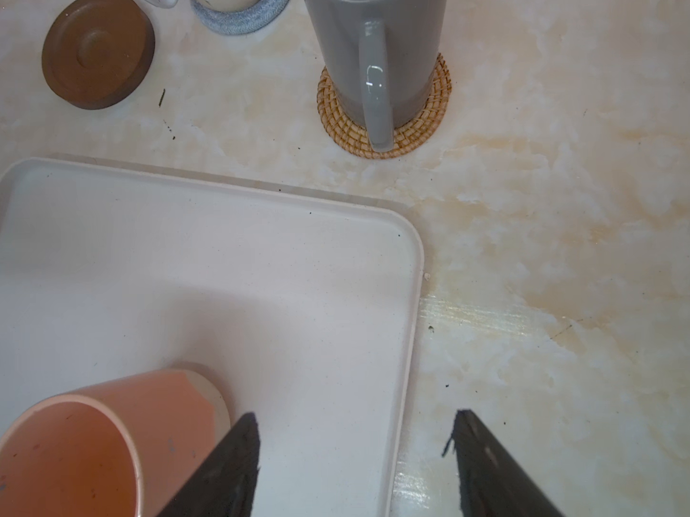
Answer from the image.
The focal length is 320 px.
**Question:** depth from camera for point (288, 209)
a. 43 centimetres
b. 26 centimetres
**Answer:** b.

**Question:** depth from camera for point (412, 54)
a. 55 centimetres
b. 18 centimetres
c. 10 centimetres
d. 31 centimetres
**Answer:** b.

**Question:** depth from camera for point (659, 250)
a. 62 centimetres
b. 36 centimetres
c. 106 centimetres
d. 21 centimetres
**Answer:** d.

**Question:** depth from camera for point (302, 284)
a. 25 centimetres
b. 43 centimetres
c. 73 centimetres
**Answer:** a.

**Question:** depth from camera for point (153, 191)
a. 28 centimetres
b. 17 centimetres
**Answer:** a.

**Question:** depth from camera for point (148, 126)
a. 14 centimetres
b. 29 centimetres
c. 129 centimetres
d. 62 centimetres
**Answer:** b.

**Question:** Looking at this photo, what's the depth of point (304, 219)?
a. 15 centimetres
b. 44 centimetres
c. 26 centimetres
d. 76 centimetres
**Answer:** c.

